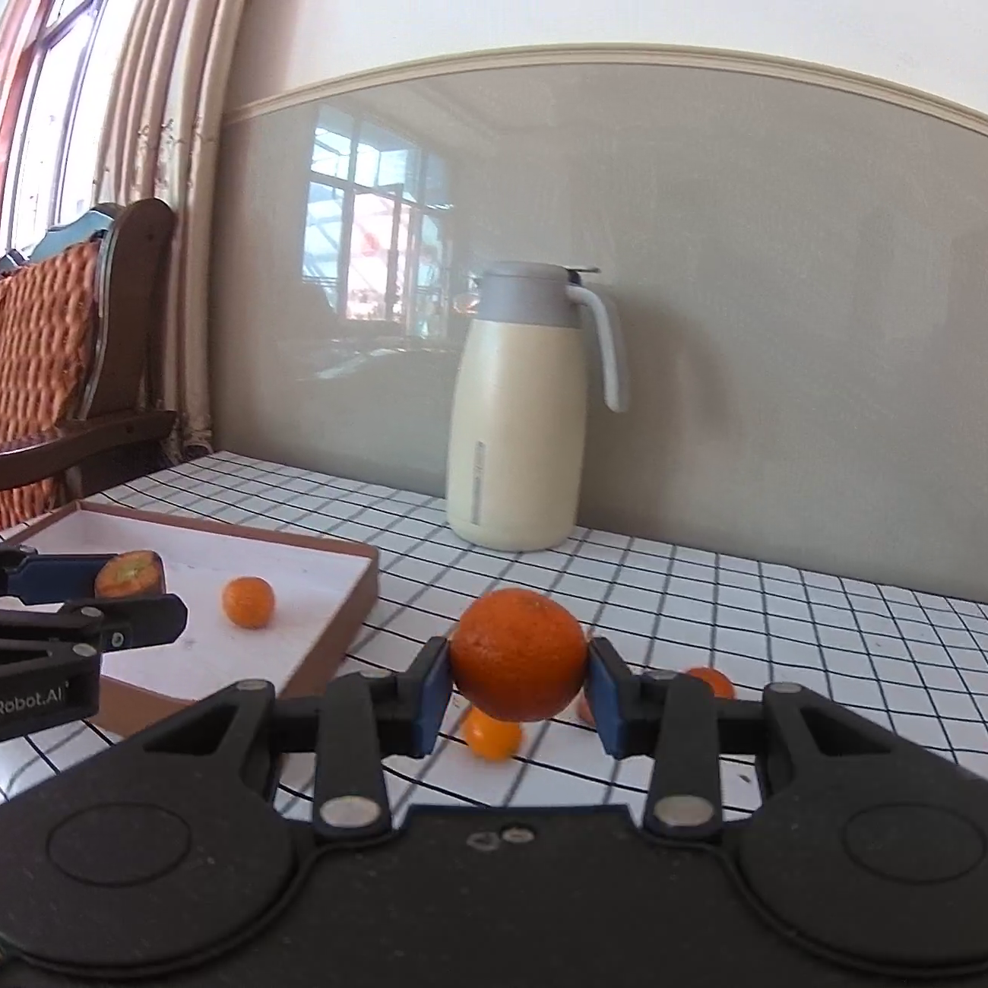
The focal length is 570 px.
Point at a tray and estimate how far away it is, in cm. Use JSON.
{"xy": [324, 581], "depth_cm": 44.0}
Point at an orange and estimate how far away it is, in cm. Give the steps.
Location: (517, 653)
Edge pixels: (459, 621), (577, 691)
Size in pixels = √((577 - 459)² + (691 - 621)²) = 137 px
True size ≈ 3.4 cm
Depth = focal length × true size / size in pixels = 570 × 3.4 / 137 = 14.1 cm
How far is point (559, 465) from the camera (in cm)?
53.8
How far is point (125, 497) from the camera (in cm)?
58.7
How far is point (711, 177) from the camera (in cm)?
50.8
